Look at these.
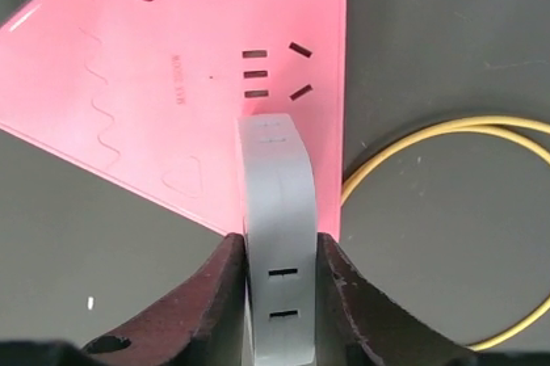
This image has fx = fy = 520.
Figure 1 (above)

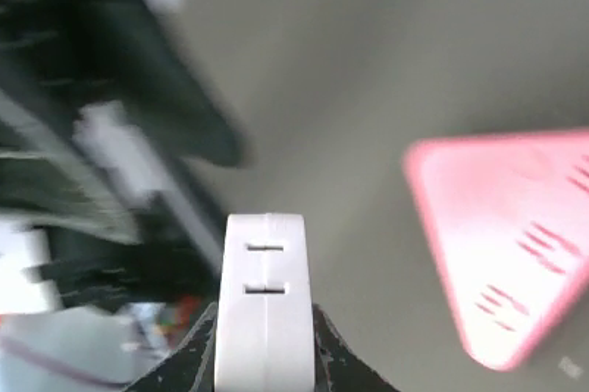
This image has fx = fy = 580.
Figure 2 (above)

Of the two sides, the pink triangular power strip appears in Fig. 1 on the left.
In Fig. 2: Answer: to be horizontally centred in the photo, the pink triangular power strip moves left.
